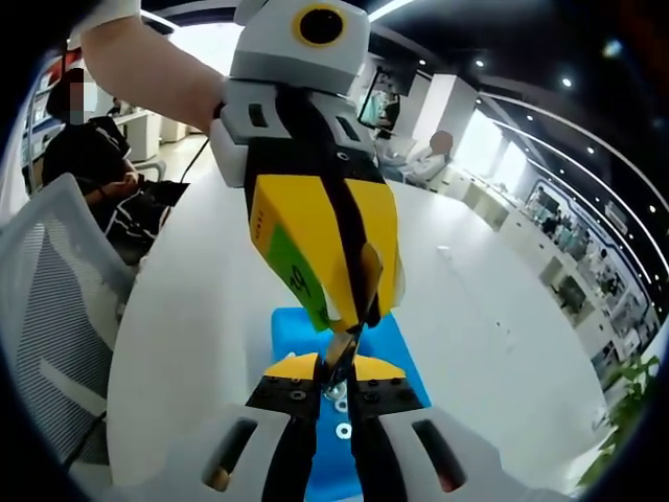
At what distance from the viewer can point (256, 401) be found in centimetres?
6.5

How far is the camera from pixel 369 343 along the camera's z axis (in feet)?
0.739

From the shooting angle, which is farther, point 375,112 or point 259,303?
point 375,112

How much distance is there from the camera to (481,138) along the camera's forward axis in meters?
3.510

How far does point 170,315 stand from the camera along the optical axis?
0.615ft

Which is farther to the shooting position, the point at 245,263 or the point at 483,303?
the point at 483,303

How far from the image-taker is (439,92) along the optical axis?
9.578ft

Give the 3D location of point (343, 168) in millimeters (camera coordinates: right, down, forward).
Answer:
(3, -32, 76)

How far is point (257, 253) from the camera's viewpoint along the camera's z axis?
1.003ft

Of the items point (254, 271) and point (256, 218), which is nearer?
point (256, 218)

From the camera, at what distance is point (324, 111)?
0.095 meters

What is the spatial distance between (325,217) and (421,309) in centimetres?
29.7

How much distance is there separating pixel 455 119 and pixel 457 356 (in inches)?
175.64

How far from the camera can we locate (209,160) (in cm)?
237.2

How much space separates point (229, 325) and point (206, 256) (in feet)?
0.384

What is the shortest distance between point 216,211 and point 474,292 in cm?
52.7

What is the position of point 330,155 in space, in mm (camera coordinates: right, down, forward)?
(-2, -39, 79)
